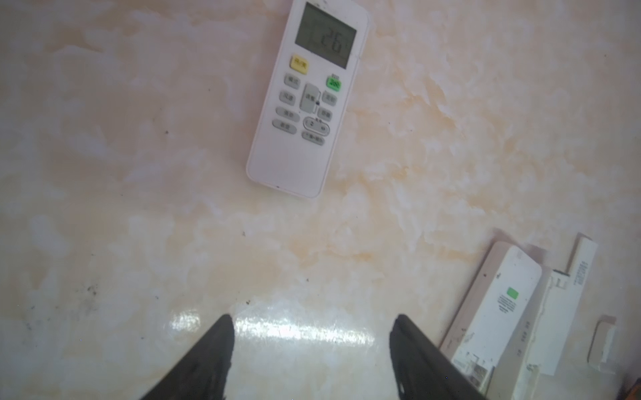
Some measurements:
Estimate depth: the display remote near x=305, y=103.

0.15 meters

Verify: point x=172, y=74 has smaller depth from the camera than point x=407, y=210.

Yes

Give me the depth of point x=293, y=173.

0.15 meters

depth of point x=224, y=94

0.15 meters

